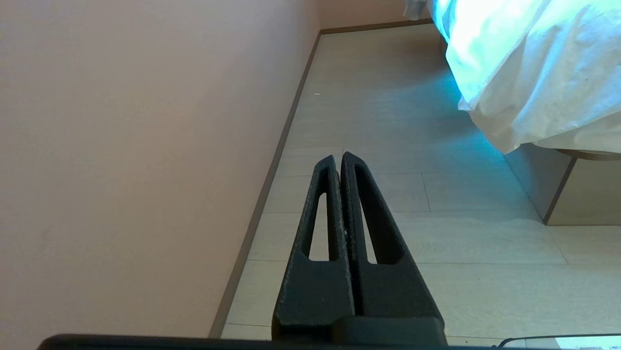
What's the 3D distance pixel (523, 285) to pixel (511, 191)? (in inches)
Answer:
Between pixel (523, 285) and pixel (511, 191), the distance is 13.6 inches.
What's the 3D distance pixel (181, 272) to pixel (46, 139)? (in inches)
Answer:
Between pixel (181, 272) and pixel (46, 139), the distance is 14.6 inches.
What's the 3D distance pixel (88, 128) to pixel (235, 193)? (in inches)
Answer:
Between pixel (88, 128) and pixel (235, 193), the distance is 19.9 inches.
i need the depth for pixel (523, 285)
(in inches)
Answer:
The camera is separated from pixel (523, 285) by 30.7 inches.
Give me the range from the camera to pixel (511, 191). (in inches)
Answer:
The estimated depth of pixel (511, 191) from the camera is 40.1 inches.
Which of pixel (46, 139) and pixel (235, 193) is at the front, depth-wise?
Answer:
Between pixel (46, 139) and pixel (235, 193), the one more in the foreground is pixel (46, 139).
